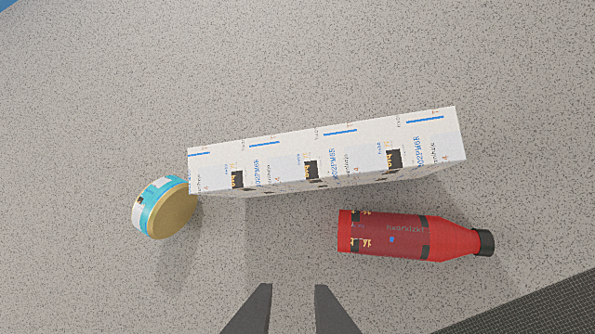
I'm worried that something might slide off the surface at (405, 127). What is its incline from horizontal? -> 0 degrees
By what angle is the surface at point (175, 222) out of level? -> 90 degrees
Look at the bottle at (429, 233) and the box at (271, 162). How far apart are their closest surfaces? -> 29 mm
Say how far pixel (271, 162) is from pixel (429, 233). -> 188 mm
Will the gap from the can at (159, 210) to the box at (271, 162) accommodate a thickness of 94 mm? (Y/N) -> N
